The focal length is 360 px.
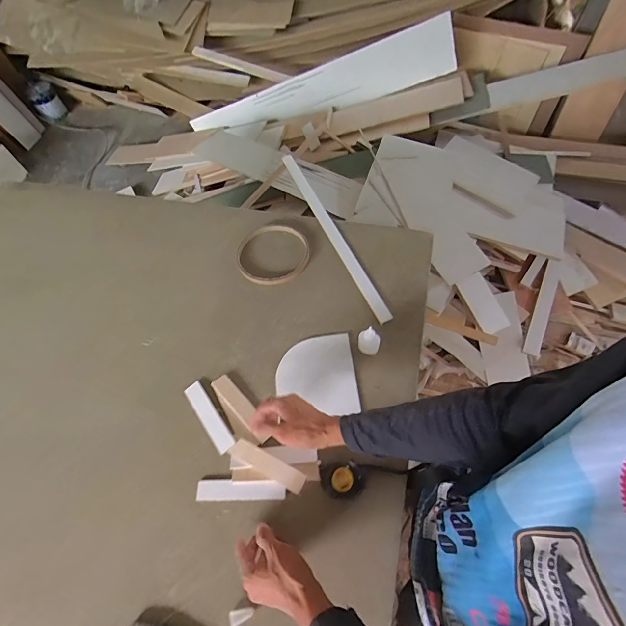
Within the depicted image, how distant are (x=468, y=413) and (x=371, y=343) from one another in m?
0.251

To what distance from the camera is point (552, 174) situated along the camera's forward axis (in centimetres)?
144.7

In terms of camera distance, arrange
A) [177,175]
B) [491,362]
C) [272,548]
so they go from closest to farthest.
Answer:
1. [272,548]
2. [491,362]
3. [177,175]

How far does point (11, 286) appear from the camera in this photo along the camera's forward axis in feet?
2.648

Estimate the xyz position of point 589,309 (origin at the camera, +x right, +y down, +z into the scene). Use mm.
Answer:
(1047, -14, 1368)

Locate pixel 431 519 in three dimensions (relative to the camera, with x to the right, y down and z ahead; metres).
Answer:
(0.160, 0.279, 0.485)

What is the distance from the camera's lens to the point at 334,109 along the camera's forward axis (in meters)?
1.830

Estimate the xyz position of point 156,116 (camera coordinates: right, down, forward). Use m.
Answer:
(-1.013, -1.273, 2.352)

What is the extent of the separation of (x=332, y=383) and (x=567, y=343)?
115.1cm

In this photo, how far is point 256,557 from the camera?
51.4 cm

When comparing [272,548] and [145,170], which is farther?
[145,170]

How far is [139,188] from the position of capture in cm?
207.2

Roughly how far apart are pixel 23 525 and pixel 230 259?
58.6 centimetres

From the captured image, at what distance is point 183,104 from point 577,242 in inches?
83.81

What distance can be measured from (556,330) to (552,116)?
852 millimetres

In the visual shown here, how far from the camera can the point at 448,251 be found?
1.328 meters

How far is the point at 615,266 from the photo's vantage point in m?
1.346

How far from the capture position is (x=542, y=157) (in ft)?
4.916

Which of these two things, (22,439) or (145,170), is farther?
(145,170)

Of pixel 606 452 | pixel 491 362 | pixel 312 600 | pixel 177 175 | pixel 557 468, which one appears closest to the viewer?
pixel 606 452

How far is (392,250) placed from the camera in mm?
795

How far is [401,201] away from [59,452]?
124.9 cm

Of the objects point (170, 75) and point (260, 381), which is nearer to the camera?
point (260, 381)
